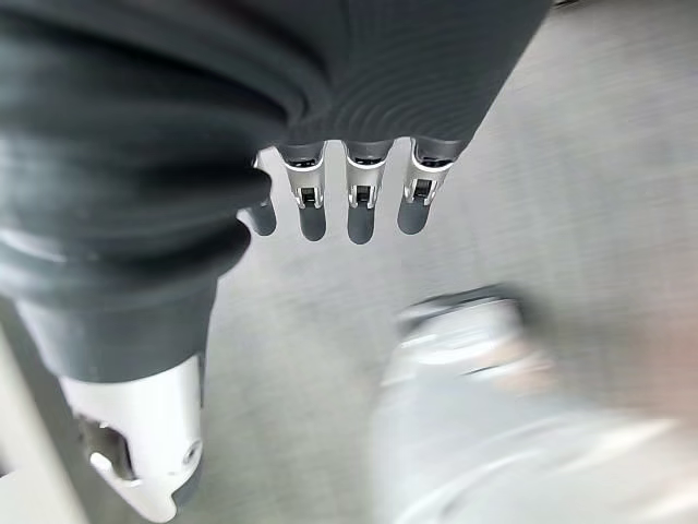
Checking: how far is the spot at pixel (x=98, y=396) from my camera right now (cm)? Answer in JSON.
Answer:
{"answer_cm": 6.3}
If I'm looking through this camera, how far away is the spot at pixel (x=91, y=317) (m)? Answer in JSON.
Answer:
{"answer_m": 0.054}
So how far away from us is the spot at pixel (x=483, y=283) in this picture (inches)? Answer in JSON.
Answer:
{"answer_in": 20.3}
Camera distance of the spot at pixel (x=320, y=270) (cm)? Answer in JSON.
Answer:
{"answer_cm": 58.2}
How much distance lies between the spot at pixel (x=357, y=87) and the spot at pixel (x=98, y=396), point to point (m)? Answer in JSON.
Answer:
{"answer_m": 0.082}
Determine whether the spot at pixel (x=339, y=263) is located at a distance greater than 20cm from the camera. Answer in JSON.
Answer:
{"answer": true}
